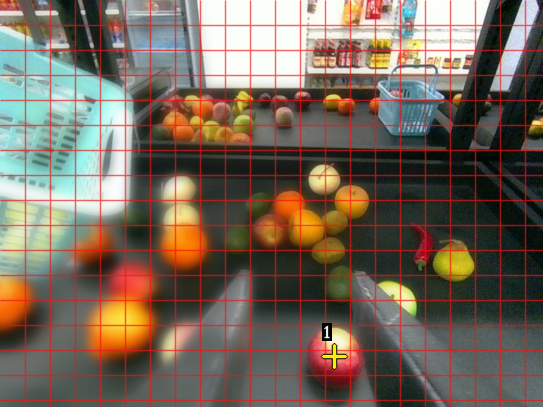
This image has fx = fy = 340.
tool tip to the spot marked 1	43.3 cm.
